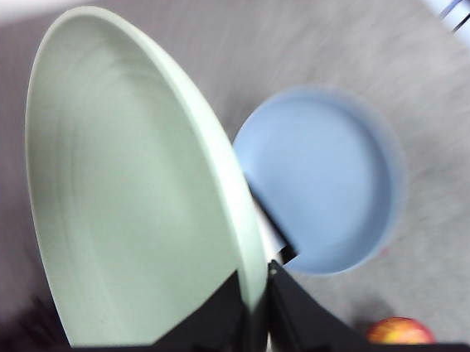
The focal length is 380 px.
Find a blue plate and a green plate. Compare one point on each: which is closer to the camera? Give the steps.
Blue plate: pixel (321, 159), depth ≈ 40.2 cm
Green plate: pixel (146, 223), depth ≈ 18.3 cm
Compare the depths: 18.3 < 40.2
Closer: green plate
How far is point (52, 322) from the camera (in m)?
0.364
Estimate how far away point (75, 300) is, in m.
0.222
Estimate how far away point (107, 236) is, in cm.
20.8
